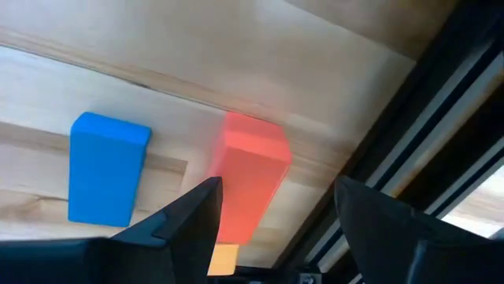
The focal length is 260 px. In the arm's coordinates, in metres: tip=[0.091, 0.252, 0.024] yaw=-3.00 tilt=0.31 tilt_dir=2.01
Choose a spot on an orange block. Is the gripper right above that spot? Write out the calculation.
Orange block: pixel (253, 158)
Where the gripper would land: (279, 177)
Gap right in the picture ≈ -0.012 m
Gap up in the picture ≈ 0.011 m
Picture right, in the arm's axes = (cos(yaw), sin(yaw)) = (cos(-3.00), sin(-3.00)) = (-0.990, -0.141)
Picture up, in the arm's axes = (-sin(yaw), cos(yaw)) = (0.141, -0.990)
Move = gap right * picture right + gap up * picture up = -0.012 * (-0.990, -0.141) + 0.011 * (0.141, -0.990) = (0.013, -0.009) m
Target = tip + move = (0.091, 0.252) + (0.013, -0.009) = (0.104, 0.243) m
Distance to move = sqrt(0.013^2 + (-0.009)^2) = 0.016 m
Lined up (within 0.02 m)? 0.016 < 0.02, so yes
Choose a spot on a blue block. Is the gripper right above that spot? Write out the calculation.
Blue block: pixel (109, 140)
Where the gripper would land: (279, 177)
Gap right in the picture ≈ -0.072 m
Gap up in the picture ≈ 0.015 m
Picture right, in the arm's axes = (cos(yaw), sin(yaw)) = (cos(-3.00), sin(-3.00)) = (-0.990, -0.141)
Picture up, in the arm's axes = (-sin(yaw), cos(yaw)) = (0.141, -0.990)
Move = gap right * picture right + gap up * picture up = -0.072 * (-0.990, -0.141) + 0.015 * (0.141, -0.990) = (0.073, -0.005) m
Target = tip + move = (0.091, 0.252) + (0.073, -0.005) = (0.164, 0.247) m
Distance to move = sqrt(0.073^2 + (-0.005)^2) = 0.073 m
Lined up (within 0.02 m)? 0.073 >= 0.02, so no
